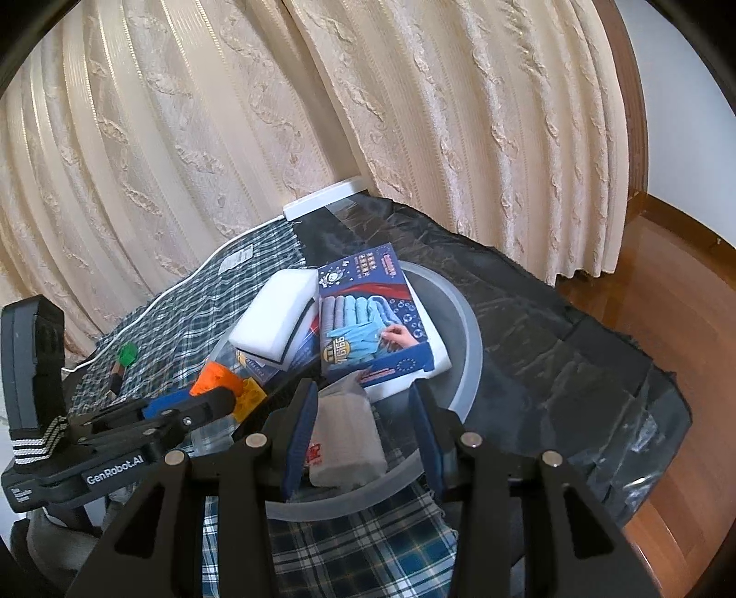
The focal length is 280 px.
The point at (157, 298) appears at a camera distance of 52.3 centimeters.
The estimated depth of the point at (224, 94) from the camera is 38.0 centimeters.
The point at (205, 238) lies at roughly 54.4 centimeters from the camera.
